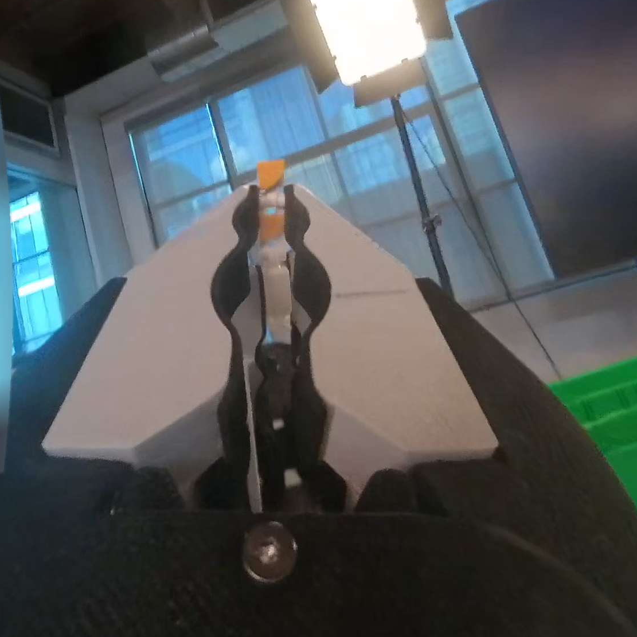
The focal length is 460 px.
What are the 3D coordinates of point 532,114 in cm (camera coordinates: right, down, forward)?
(68.9, -68.4, 148.9)

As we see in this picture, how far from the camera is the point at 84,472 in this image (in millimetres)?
64

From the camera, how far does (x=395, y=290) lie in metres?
0.095

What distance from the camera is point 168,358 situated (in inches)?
3.09

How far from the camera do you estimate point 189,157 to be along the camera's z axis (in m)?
3.311

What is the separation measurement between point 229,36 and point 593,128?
1921 mm

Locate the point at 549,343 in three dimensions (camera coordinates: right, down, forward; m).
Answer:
(1.297, 0.089, 2.891)

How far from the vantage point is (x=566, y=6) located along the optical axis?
1416mm

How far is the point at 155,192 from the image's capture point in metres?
3.376

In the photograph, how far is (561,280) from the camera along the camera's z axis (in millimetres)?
2924

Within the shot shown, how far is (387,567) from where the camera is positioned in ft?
0.183

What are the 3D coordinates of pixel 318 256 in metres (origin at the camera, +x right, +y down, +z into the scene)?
(-0.001, -0.015, 0.102)

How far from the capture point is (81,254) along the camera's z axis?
10.256 feet

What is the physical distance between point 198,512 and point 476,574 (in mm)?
31
